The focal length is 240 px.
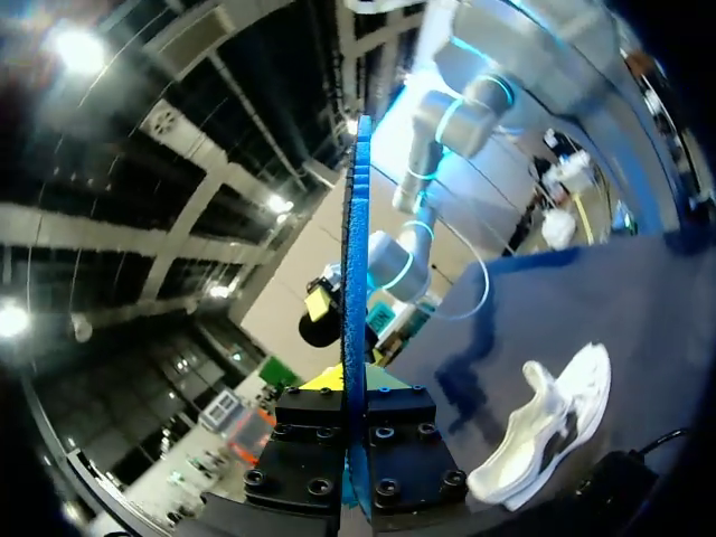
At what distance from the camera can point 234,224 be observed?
565.5 centimetres

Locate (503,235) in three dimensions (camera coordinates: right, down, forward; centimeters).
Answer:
(163.0, -42.6, 222.0)

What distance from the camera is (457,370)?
2.007 ft

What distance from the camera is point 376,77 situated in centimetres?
453.0

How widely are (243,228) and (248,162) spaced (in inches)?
82.21

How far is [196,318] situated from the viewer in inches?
264.97

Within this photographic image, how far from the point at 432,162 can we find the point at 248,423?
129.10 inches

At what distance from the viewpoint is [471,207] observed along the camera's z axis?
2.18 m

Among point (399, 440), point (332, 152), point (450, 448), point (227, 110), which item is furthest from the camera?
point (332, 152)

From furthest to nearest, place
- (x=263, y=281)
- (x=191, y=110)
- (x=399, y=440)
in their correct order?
(x=263, y=281)
(x=191, y=110)
(x=399, y=440)

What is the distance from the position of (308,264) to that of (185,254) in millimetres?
4071

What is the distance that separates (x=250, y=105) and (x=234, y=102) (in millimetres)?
357

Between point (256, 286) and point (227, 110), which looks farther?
point (256, 286)

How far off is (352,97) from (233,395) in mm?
7017

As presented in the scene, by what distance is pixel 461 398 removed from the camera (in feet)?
1.64

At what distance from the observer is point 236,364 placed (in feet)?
21.59

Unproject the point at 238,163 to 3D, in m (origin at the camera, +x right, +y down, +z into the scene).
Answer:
(-2.578, -2.427, 4.347)

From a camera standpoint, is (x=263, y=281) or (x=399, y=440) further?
(x=263, y=281)

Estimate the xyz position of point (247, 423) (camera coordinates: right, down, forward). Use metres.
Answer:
(-1.391, 1.920, 2.369)

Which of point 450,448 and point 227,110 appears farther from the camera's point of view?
point 227,110

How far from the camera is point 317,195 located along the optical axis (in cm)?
696.2

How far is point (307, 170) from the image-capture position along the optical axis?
6.31 meters

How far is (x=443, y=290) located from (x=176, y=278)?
622.1cm
